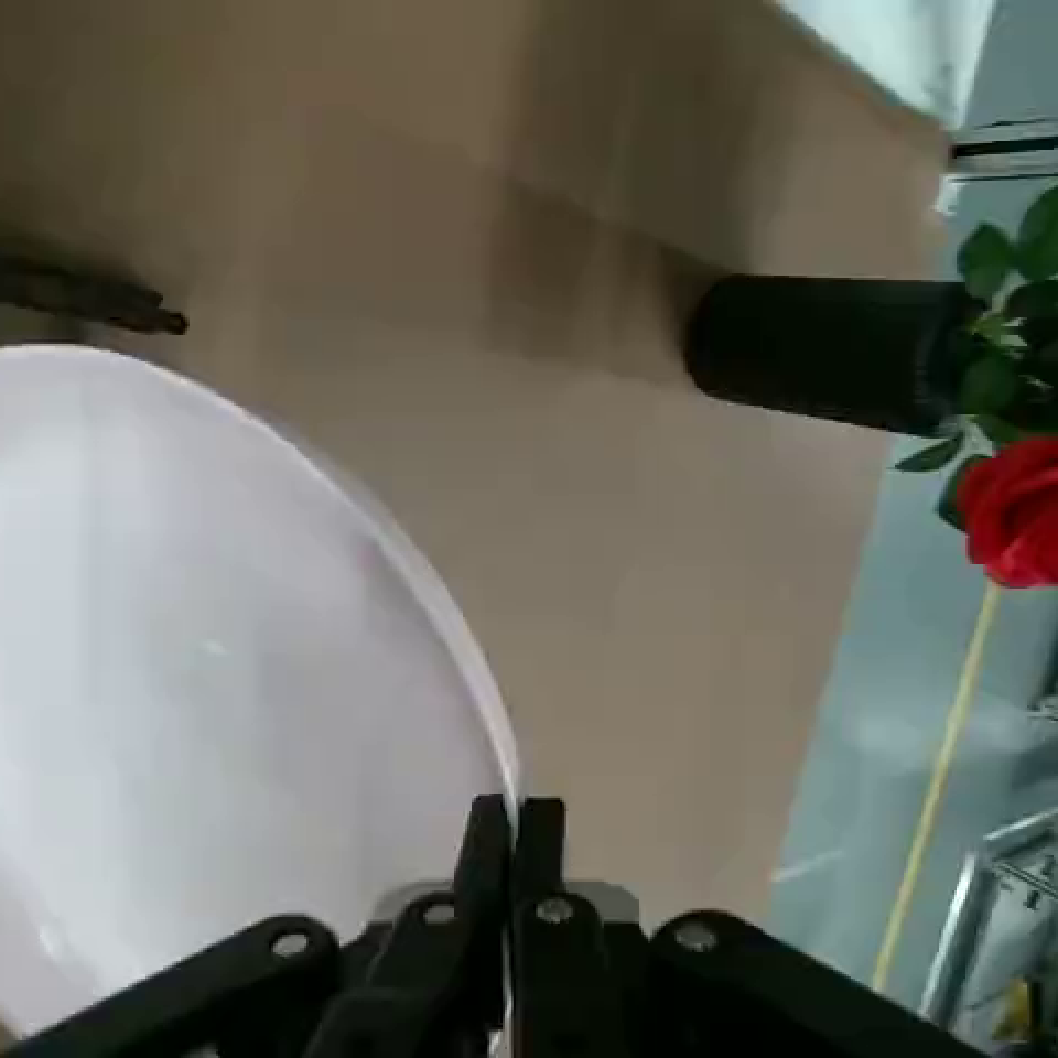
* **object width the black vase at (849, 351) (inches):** 3.5
